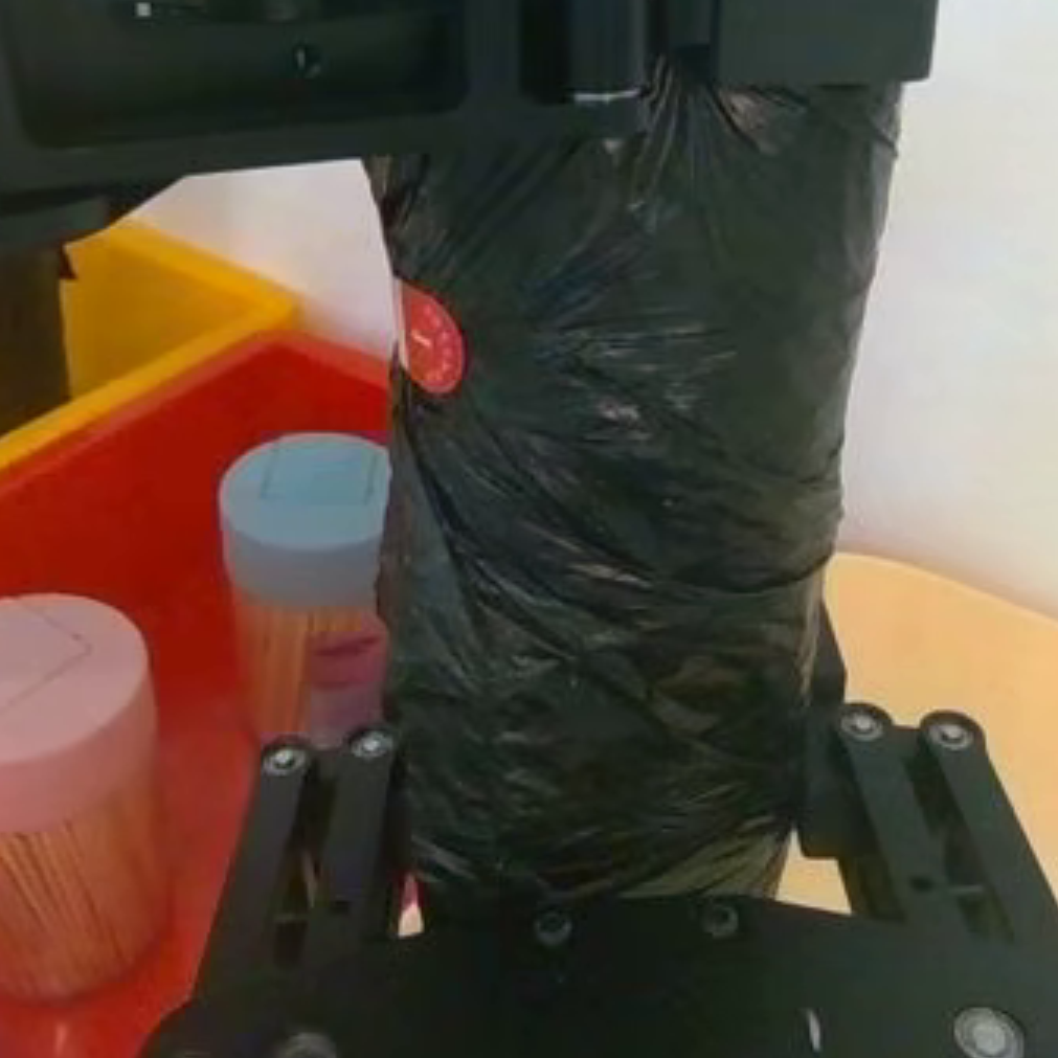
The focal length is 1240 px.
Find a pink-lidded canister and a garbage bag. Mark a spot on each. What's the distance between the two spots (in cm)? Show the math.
Pink-lidded canister: pixel (20, 707), depth: about 24.5 cm
Garbage bag: pixel (635, 309), depth: about 10.3 cm
Gap across the image: about 13.6 cm
Depth gap = 24.5 - 10.3 = 14.2 cm
Distance = sqrt(gap across the image^2 + depth gap^2) = sqrt(13.6^2 + 14.2^2) = 19.7 cm
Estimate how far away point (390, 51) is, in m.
0.09
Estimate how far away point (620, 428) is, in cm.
10.9
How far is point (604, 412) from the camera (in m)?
0.11
